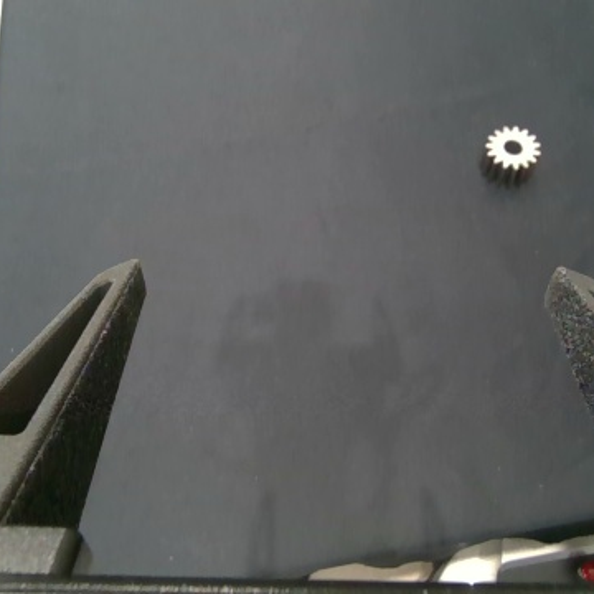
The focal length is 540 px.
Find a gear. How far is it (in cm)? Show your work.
Position in the image: (512, 147)
Edge pixels: (501, 183), (520, 129)
Size in the image = sqrt((520 - 501)**2 + (183 - 129)**2) = 57 px
True size ~ 4.6 cm
Depth = focal length * true size / size in the image = 540 * 4.6 / 57 = 43.6 cm
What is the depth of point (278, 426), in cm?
37.9
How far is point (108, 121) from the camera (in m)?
0.50
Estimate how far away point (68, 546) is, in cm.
6.3
